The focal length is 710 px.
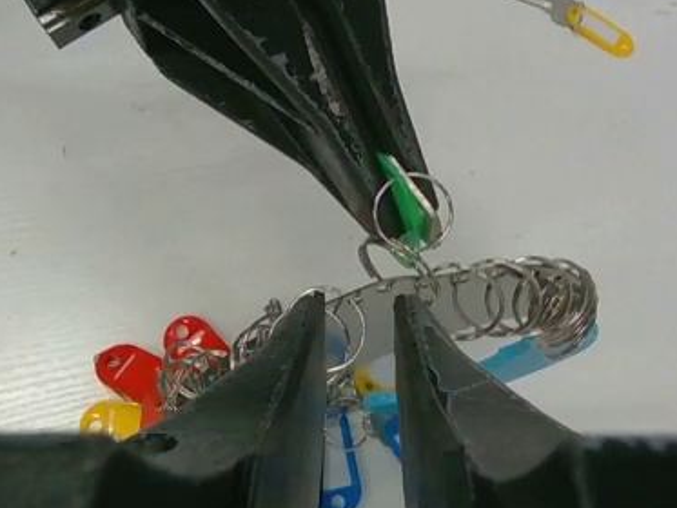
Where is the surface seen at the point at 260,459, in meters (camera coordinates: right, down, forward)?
(-0.007, 0.019, 0.068)

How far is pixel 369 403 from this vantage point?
31.9 cm

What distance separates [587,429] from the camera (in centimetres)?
33.4

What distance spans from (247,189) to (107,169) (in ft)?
0.228

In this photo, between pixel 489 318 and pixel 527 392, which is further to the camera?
pixel 527 392

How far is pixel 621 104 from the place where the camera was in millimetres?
419

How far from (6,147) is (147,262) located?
9.4cm

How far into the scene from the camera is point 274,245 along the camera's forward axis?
1.152 feet

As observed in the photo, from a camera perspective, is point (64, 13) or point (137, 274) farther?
point (137, 274)

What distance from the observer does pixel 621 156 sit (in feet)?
1.322

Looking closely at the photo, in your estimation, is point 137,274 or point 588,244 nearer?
point 137,274

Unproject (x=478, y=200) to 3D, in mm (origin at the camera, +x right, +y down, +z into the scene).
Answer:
(75, -29, 377)

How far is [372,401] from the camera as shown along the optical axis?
0.318m

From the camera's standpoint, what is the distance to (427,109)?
0.398 metres

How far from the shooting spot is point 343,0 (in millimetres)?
135

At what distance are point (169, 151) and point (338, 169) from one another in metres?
0.222

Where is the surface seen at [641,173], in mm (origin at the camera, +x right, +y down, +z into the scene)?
(175, -47, 400)

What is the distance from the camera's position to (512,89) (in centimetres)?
41.2

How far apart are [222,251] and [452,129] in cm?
14.6

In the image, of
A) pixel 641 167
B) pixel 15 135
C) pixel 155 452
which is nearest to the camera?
pixel 155 452

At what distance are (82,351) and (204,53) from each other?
200 mm

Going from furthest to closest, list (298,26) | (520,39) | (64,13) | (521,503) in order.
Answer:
(520,39)
(64,13)
(298,26)
(521,503)

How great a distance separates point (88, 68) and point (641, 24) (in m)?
0.344
